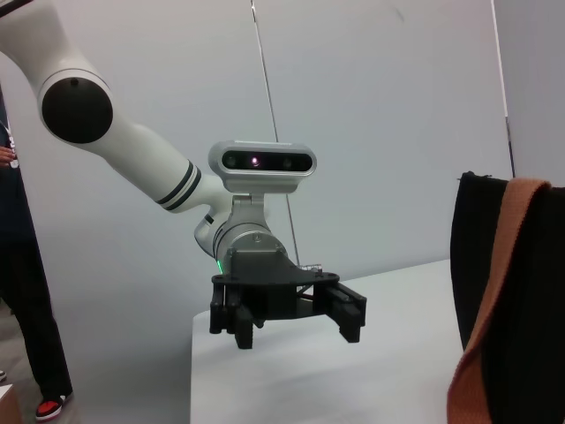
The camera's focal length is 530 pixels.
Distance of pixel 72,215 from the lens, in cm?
85.0
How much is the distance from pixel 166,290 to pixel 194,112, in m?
0.292
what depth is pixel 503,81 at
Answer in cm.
93.7
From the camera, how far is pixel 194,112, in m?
0.857
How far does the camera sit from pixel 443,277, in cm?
85.0
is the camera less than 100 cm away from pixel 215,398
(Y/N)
Y
